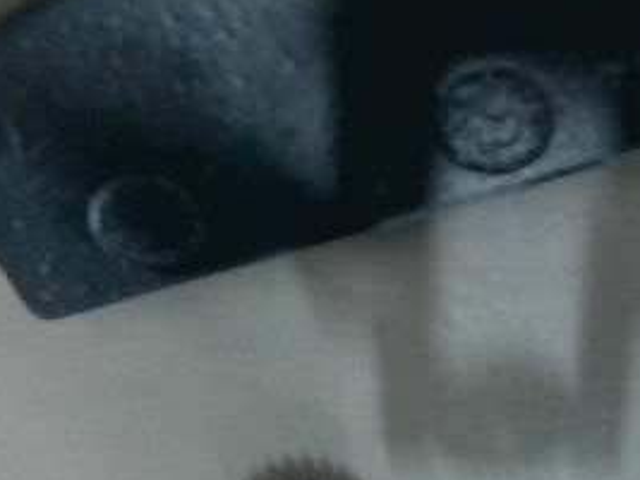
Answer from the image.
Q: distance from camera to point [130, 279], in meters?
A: 0.146
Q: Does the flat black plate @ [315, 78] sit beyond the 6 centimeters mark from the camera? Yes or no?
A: yes
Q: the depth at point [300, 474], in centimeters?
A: 17.6
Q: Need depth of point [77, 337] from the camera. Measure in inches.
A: 6.5
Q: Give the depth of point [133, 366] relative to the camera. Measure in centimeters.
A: 16.7
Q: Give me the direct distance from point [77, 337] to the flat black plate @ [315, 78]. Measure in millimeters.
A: 61
